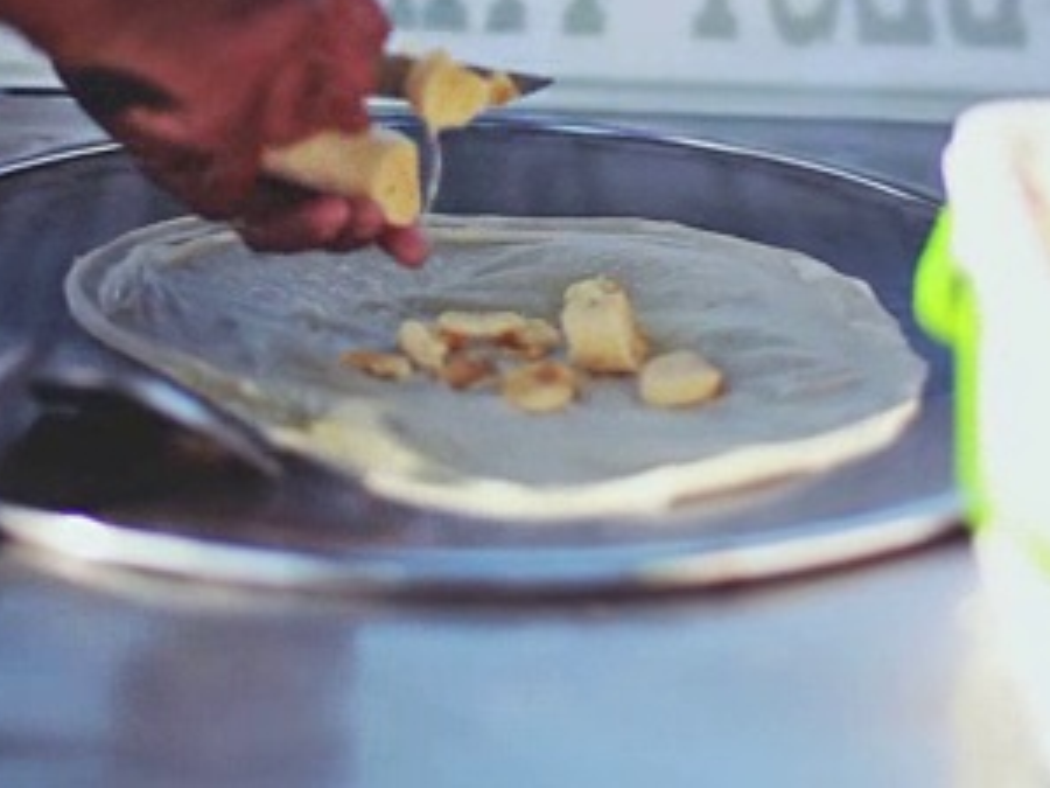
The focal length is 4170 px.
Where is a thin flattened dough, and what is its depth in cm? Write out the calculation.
Pixel: (481, 443)
Edge pixels: (75, 316), (922, 386)
Span in pixels = √((922 - 75)² + (386 - 316)²) = 850 px
Real span ≈ 34.1 cm
Distance from the camera = focal length × real span / span in pixels = 4170 × 34.1 / 850 = 167.3 cm
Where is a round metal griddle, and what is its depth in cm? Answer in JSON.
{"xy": [309, 516], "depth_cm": 148.8}
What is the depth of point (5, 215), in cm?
180.5
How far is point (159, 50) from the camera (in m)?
1.538
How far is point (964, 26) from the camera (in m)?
2.082
